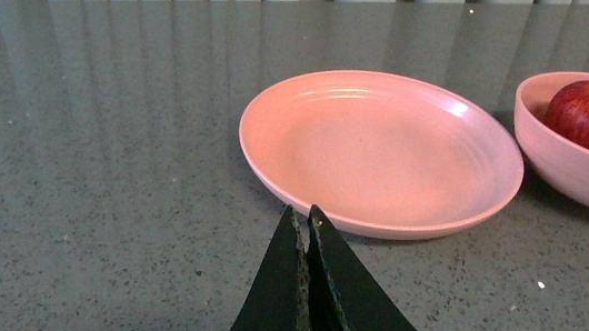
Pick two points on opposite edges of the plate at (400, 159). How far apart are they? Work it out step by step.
Physical size ≈ 18.4 cm
Opposite edges: (241, 120), (517, 189)
Apparent size = √((517 - 241)² + (189 - 120)²) = 284 px
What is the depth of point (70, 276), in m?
0.243
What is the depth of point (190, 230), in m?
0.273
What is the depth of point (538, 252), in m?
0.260
